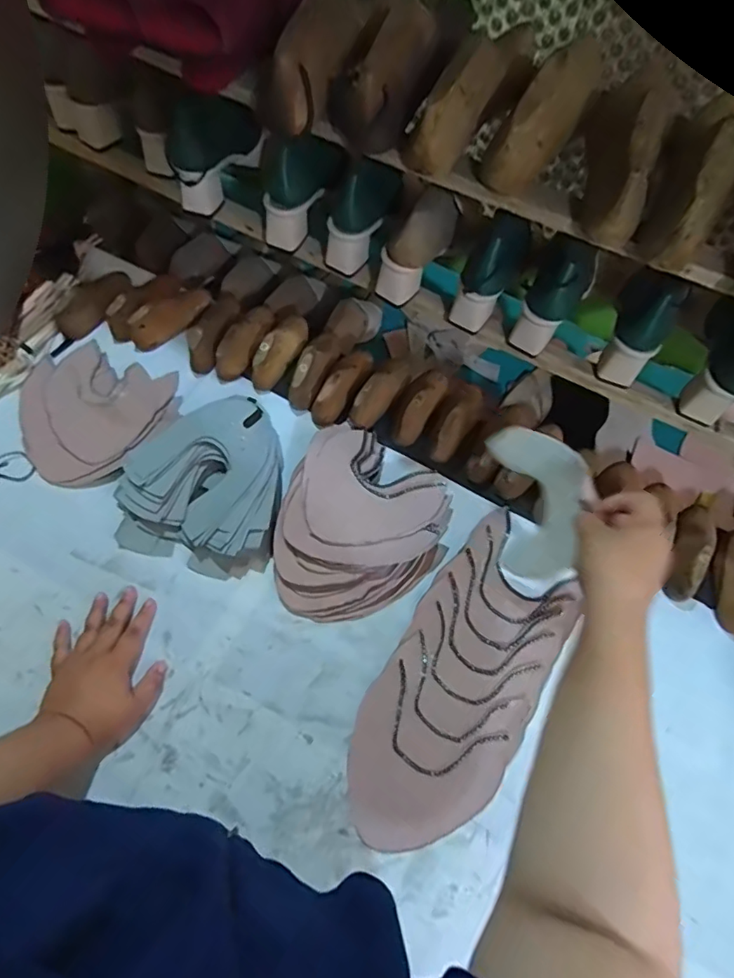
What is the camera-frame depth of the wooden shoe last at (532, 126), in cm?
51.7
